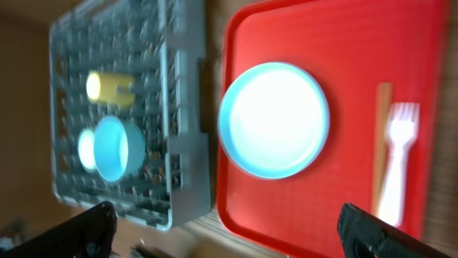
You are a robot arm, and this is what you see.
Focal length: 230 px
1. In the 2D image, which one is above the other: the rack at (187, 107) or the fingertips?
the rack at (187, 107)
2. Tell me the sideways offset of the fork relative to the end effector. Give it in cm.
right: 21.7
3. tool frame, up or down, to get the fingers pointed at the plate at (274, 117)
down
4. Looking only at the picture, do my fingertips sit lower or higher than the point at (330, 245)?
higher
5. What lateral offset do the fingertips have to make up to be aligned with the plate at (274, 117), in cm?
right: 7.8
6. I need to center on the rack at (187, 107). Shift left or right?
left
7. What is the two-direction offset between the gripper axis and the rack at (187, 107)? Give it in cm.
left: 7.6, down: 7.4
